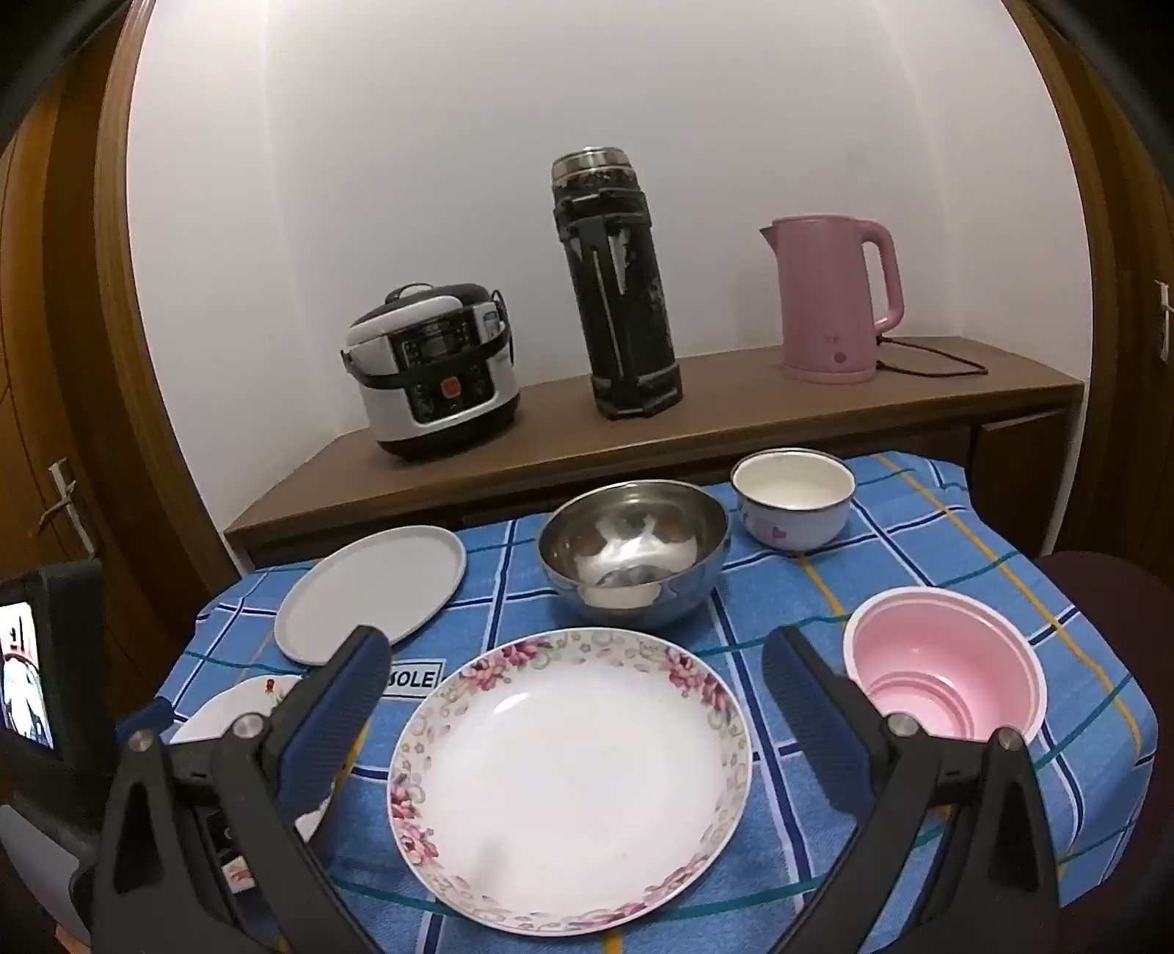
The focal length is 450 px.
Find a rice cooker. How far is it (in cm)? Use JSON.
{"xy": [430, 359], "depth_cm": 48.6}
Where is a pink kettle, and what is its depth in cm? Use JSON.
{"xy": [829, 323], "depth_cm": 48.4}
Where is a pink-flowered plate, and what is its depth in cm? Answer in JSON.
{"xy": [569, 780], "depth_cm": 19.3}
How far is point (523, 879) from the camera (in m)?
0.145
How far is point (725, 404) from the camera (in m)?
0.508
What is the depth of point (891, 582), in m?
0.258
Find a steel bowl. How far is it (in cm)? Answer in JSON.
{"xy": [633, 555], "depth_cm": 32.2}
